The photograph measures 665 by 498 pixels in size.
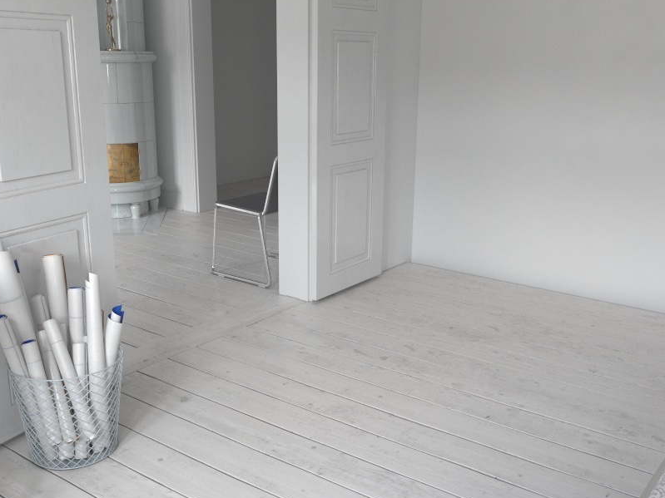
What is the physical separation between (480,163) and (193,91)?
2728 millimetres

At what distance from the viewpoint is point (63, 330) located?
2.62 meters

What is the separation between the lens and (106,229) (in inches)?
117

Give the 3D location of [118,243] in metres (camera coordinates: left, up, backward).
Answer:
(1.55, 0.04, -5.43)

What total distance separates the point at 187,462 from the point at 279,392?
61cm

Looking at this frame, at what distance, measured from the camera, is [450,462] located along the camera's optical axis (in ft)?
8.44

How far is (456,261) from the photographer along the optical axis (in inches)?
192

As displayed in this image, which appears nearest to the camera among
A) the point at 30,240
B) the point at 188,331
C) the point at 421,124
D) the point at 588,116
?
the point at 30,240

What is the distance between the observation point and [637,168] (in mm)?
4051

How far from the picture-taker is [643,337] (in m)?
3.72

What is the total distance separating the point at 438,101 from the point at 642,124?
1282 millimetres

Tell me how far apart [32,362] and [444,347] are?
1.90 m

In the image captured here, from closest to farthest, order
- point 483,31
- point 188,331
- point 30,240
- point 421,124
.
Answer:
point 30,240, point 188,331, point 483,31, point 421,124

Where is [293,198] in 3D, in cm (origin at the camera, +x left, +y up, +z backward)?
(22, 28, -412)

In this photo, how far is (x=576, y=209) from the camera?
431 cm

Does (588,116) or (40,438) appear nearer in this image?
(40,438)

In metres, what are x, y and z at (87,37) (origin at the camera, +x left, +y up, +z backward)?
(0.90, 0.78, -2.75)

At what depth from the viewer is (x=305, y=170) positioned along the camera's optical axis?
13.2ft

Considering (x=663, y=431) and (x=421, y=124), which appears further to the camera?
(x=421, y=124)

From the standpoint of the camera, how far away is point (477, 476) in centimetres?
249

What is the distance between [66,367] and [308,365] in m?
1.15

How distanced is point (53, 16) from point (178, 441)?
5.14 feet
